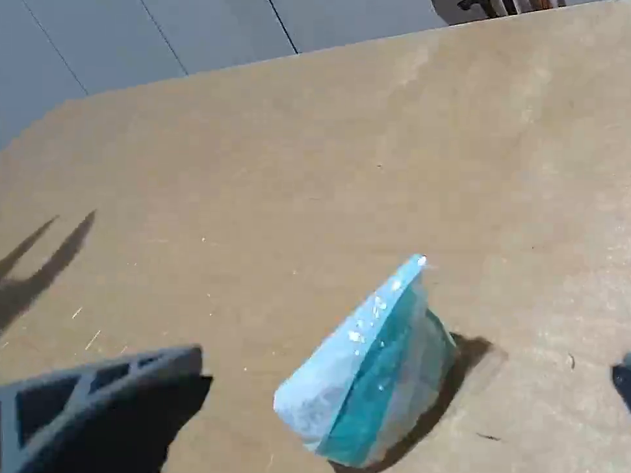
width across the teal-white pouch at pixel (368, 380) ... 4.8 cm
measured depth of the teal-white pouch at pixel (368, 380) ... 24.0 cm
